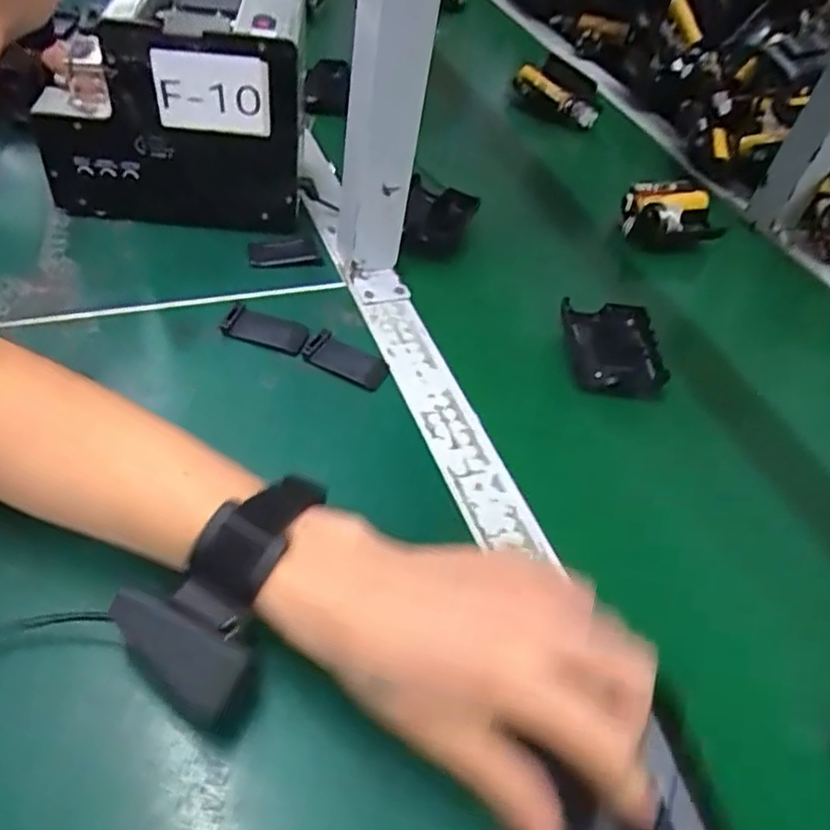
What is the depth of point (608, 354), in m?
0.493
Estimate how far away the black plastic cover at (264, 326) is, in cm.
47.1
